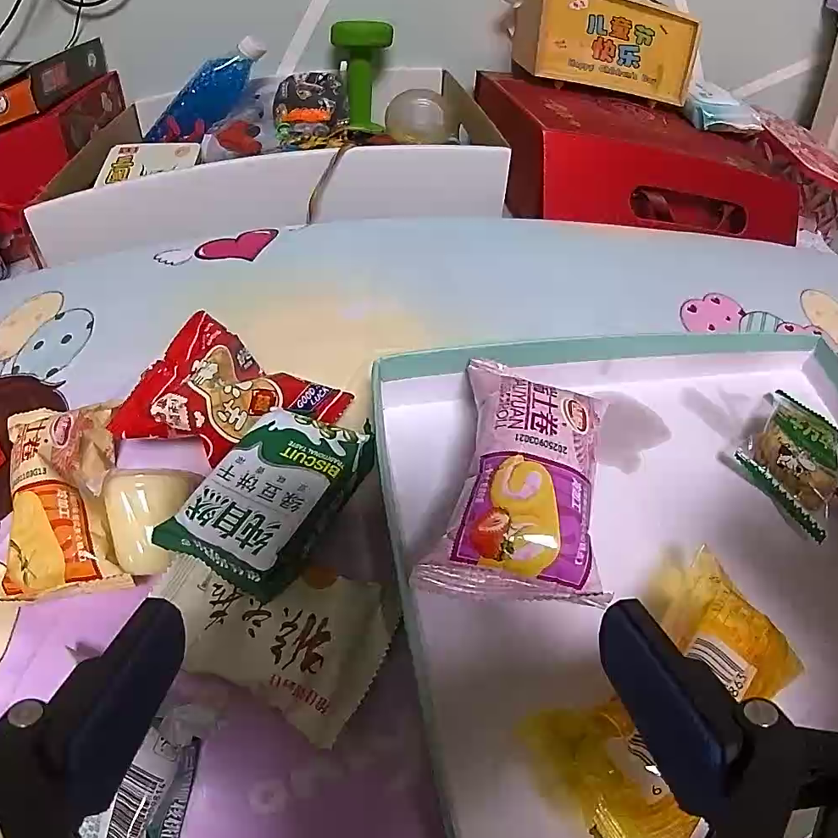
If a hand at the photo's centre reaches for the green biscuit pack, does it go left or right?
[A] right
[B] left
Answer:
[B] left
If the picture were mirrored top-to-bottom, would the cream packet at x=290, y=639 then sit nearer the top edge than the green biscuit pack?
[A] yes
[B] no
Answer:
[A] yes
